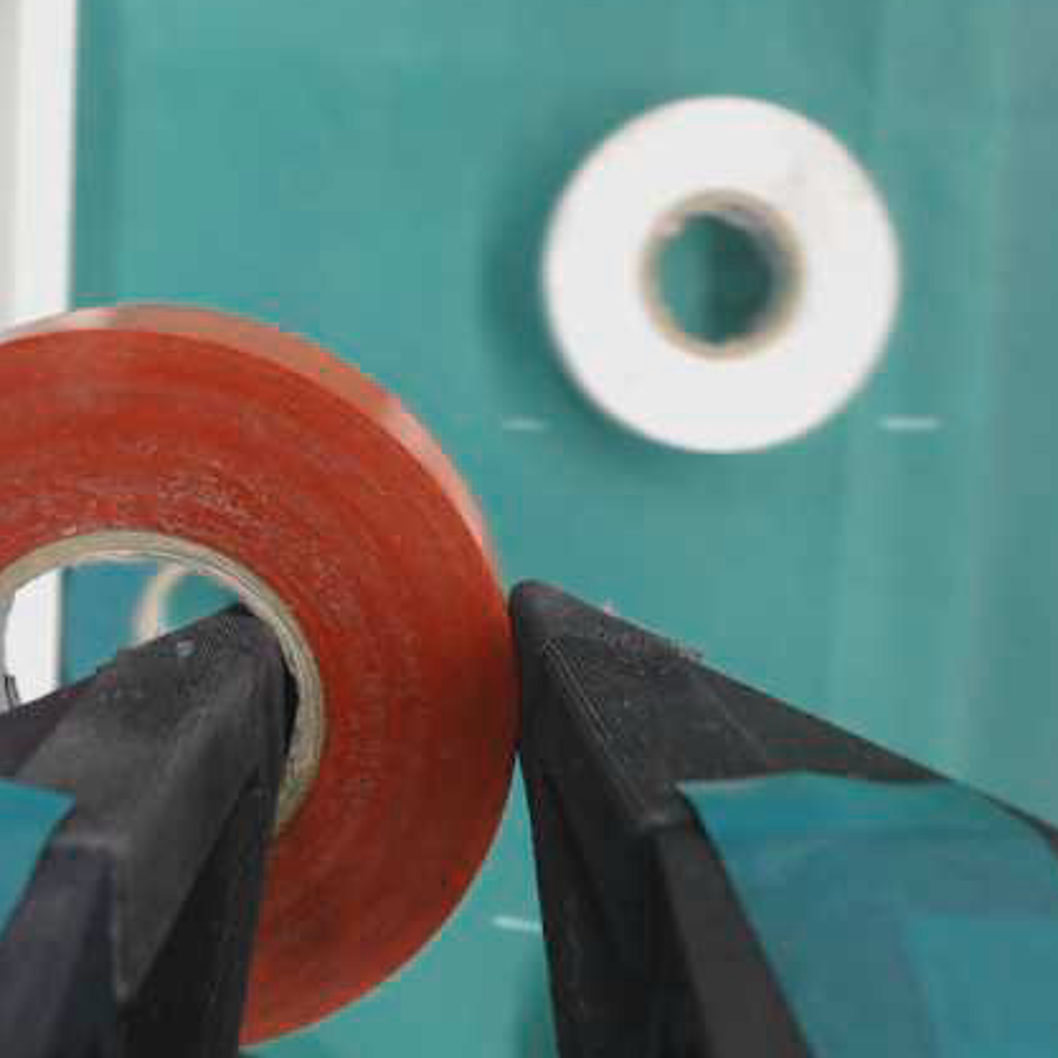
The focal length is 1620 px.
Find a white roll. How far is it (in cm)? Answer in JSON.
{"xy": [747, 163], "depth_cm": 35.3}
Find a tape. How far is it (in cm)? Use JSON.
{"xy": [173, 435], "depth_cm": 13.6}
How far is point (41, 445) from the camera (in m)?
0.136
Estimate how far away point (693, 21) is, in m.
0.369
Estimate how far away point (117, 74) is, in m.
0.365
